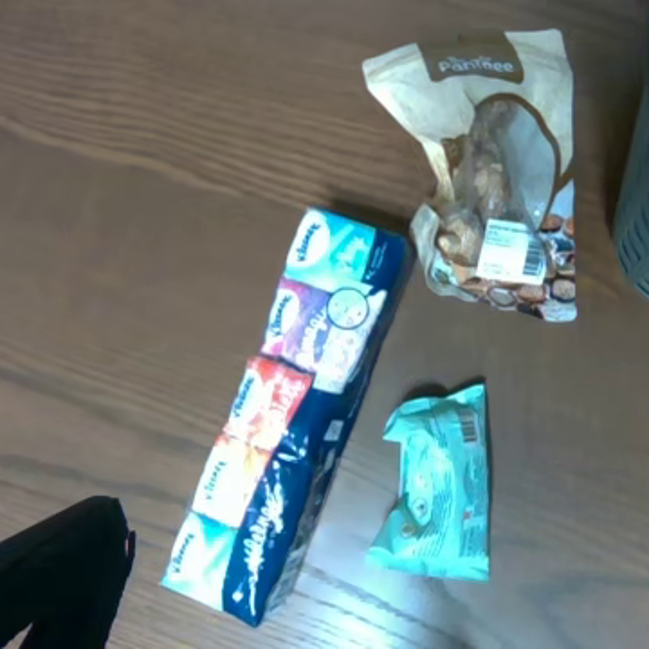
Camera-to-brown bag at (484, 146) range? Reply in plain English. Answer: Around 39.8 centimetres.
To get the tool pointing straight at the brown bag at (484, 146), which way do I go and by how much? Reply in plain English. Answer: Move 5.2 centimetres to the right and 0.5 centimetres up.
Compared with the jaws, is the tissues at (283, 424) on the left or the right? Reply in plain English. Answer: I'd say left.
How much more forward travel do the fingers need to be level with the tissues at (283, 424)? Reply in plain English. Answer: Approximately 23.2 centimetres.
